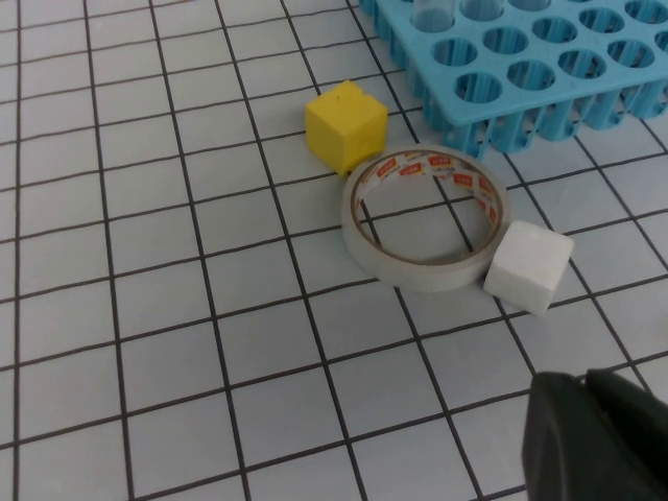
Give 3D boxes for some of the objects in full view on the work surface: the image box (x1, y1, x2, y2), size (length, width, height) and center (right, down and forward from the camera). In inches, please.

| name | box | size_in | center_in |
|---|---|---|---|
| white cube | [484, 221, 574, 315] | [1.4, 1.3, 1.2] | [4.0, 0.4, 13.4] |
| roll of tape | [341, 145, 511, 292] | [3.8, 3.6, 0.8] | [2.0, -0.8, 14.5] |
| yellow cube | [306, 80, 388, 175] | [1.6, 1.5, 1.5] | [0.3, -2.8, 15.7] |

